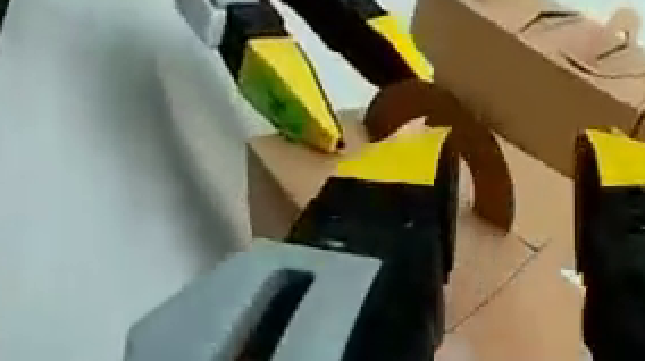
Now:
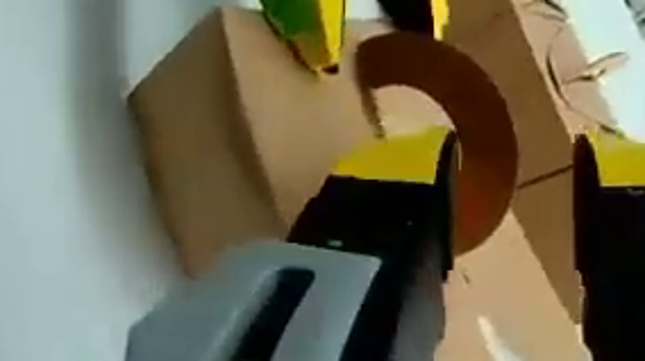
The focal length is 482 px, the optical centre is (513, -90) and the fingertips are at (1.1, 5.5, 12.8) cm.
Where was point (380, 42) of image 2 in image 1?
[371, 109]
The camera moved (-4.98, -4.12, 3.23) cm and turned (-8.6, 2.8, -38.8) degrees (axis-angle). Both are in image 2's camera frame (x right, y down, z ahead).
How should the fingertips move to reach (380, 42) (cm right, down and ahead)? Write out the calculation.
In image 1: (371, 109)
Lens distortion: significant, but it mostly cancels in the depth
Without the rotation = (371, 109) rotated by (8.6, -2.8, 38.8) degrees = (282, -99)
Parallax in y = -99 − 42 = -141 px
Pixels from centre = -99 − (-90) = -9 px
Depth = (focal length × move down − pixels from centre × move ahead) / parallax = (482 × (-4.12) − (-9) × 3.23) / (-141) = (-1985.84 − (-29.07)) / (-141) = -1956.77 / (-141) = 13.9 cm
Right of the camera ≈ -4.1 cm
Down from the camera ≈ 4.0 cm
Offset = (right, down, depth) − fingertips = (-4.1, 4.0, 13.9) − (1.1, 5.5, 12.8) = (-5.2, -1.5, 1.1) cm
Is that point where the fingertips would close? no
